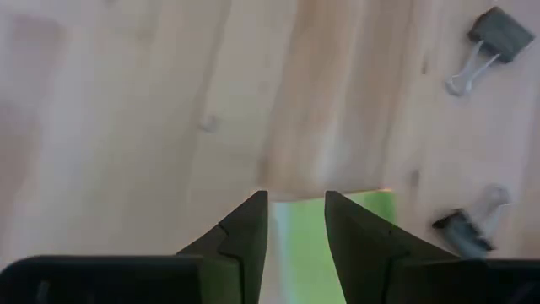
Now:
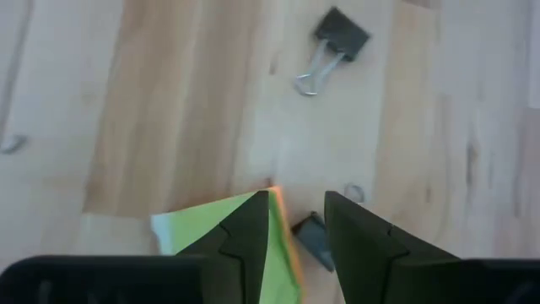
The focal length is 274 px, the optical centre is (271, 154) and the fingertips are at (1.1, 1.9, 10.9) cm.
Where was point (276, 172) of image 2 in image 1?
[422, 168]
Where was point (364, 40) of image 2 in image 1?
[528, 42]
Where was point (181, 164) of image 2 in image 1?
[337, 153]
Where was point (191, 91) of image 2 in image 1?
[349, 88]
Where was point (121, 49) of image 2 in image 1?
[292, 45]
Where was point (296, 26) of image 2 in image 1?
[449, 27]
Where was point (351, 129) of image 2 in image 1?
[499, 130]
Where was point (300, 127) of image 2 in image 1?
[448, 125]
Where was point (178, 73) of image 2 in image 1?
[338, 70]
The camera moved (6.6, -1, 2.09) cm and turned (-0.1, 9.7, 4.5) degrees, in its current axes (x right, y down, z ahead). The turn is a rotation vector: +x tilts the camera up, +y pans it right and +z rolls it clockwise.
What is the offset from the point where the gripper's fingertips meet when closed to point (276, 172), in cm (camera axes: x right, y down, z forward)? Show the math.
In image 1: (422, 168)
Lens distortion: small
Without the rotation = (422, 168) rotated by (0.1, -9.7, -4.5) degrees = (367, 157)
Parallax in x = 367 - 276 = 91 px
Pixels from centre = 367 - 271 = 96 px
Depth = (focal length × move right - pixels from centre × move ahead) / parallax = (274 × 6.6 - 96 × 2.09) / 91 = (1808.4 - 200.64) / 91 = 1607.76 / 91 = 17.7 cm
Right of the camera = (x - centre x) × depth / focal length = (276 - 271) × 17.7 / 274 = 0.3 cm
Down from the camera = (y - centre y) × depth / focal length = (172 - 154) × 17.7 / 274 = 1.2 cm
From the fingertips = (right, down, depth) - fingertips = (0.3, 1.2, 17.7) - (1.1, 1.9, 10.9) = (-0.8, -0.7, 6.8) cm
Is that point where the fingertips would close? no
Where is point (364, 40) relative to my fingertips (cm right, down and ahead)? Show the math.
In image 1: (528, 42)
Lens distortion: small
Without the rotation = (528, 42) rotated by (0.1, -9.7, -4.5) degrees = (444, 40)
Parallax in x = 444 - 364 = 80 px
Pixels from centre = 444 - 271 = 173 px
Depth = (focal length × move right - pixels from centre × move ahead) / parallax = (274 × 6.6 - 173 × 2.09) / 80 = (1808.4 - 361.57) / 80 = 1446.83 / 80 = 18.1 cm
Right of the camera ≈ 6.3 cm
Down from the camera ≈ -7.6 cm
From the fingertips = (right, down, depth) - fingertips = (6.3, -7.6, 18.1) - (1.1, 1.9, 10.9) = (5.2, -9.5, 7.2) cm
Is that point where the fingertips would close? no
